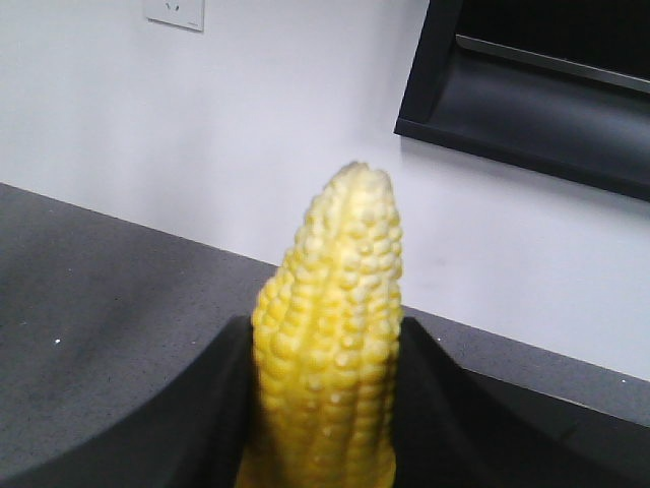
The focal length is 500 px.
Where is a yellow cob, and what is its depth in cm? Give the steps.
Pixel: (328, 312)
Edge pixels: (253, 323), (398, 329)
Size in pixels = √((398 − 253)² + (329 − 323)²) = 145 px
Actual size ≈ 3.2 cm
Distance from the camera = focal length × actual size ÷ size in pixels = 500 × 3.2 ÷ 145 = 11.0 cm
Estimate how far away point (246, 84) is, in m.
0.719
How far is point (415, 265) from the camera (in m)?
0.801
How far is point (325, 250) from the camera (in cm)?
10.8
